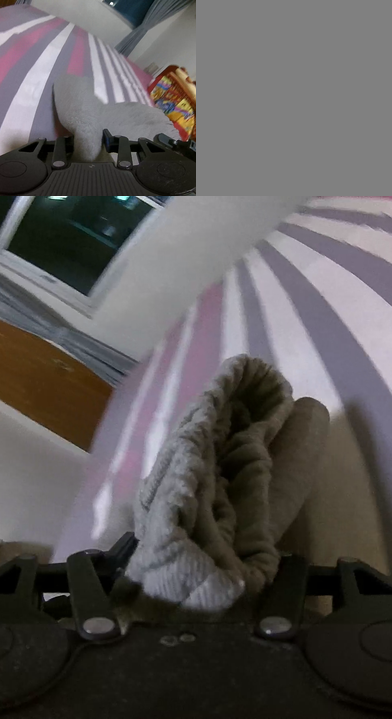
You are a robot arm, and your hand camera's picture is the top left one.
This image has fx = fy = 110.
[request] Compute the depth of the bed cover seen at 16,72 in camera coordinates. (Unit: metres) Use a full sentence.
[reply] The estimated depth of the bed cover seen at 16,72 from the camera is 0.215 metres.
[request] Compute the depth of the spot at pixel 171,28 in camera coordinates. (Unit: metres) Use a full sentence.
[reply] The estimated depth of the spot at pixel 171,28 from the camera is 1.465 metres.
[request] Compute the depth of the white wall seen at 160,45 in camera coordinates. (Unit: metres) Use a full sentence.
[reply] The estimated depth of the white wall seen at 160,45 from the camera is 1.650 metres.
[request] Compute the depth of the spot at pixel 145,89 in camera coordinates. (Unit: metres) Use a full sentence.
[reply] The estimated depth of the spot at pixel 145,89 from the camera is 0.845 metres.
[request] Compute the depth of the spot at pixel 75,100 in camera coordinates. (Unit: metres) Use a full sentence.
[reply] The estimated depth of the spot at pixel 75,100 from the camera is 0.185 metres.
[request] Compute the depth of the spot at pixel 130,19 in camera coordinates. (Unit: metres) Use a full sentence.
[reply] The estimated depth of the spot at pixel 130,19 from the camera is 1.527 metres.
